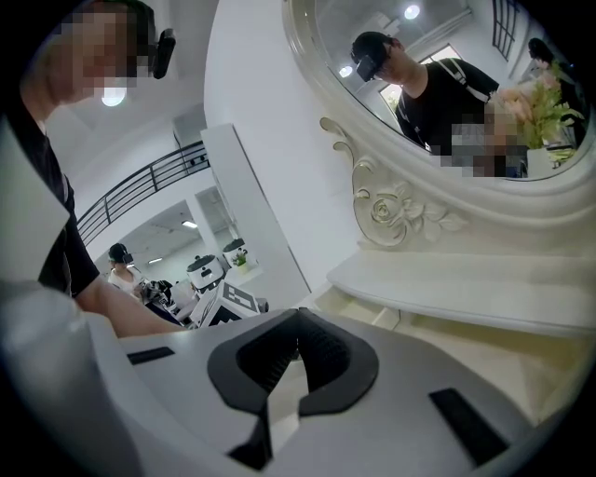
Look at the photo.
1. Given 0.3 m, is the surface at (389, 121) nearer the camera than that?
Yes
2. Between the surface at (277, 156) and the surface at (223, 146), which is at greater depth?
The farther one is the surface at (223, 146).
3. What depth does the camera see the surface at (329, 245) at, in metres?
The camera is 0.547 m from the surface at (329, 245).
